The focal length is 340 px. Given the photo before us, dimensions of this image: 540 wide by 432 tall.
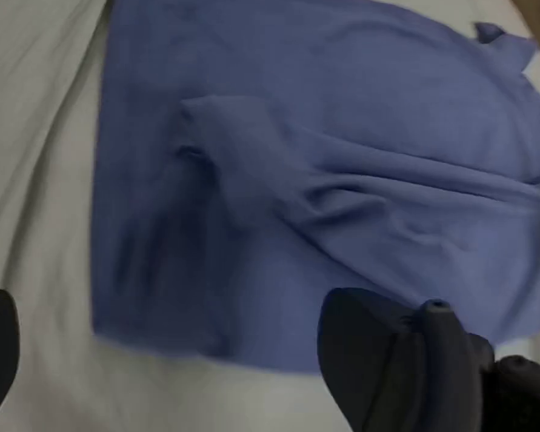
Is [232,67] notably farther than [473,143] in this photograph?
No

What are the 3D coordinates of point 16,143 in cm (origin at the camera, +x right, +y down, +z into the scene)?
(-12.6, -3.2, 13.7)

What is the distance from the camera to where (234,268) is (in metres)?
0.175

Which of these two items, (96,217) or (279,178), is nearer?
(96,217)

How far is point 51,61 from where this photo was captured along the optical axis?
0.151 m

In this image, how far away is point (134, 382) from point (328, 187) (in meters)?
0.148

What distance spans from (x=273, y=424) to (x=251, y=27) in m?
0.250

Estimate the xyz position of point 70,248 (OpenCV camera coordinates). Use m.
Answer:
(-0.091, 0.018, 0.142)

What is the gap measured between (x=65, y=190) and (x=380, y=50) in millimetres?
276

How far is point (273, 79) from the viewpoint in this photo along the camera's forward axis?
215 millimetres

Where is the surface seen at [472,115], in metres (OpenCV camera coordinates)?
(0.221, -0.090, 0.325)

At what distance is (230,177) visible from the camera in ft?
0.579

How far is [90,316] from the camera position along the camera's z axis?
0.140m

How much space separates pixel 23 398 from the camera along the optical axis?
0.392ft

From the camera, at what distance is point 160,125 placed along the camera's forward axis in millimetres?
174

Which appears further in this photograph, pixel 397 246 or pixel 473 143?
pixel 473 143

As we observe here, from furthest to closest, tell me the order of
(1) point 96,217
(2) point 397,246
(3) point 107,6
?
1. (2) point 397,246
2. (3) point 107,6
3. (1) point 96,217

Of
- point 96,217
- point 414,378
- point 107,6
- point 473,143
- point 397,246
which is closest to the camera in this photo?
point 414,378

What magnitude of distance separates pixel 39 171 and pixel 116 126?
1.87 inches

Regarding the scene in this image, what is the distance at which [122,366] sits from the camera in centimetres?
14.3

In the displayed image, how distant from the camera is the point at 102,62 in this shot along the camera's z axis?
0.166 m

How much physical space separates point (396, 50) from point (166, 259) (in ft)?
0.895

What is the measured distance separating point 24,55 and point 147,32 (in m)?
0.079
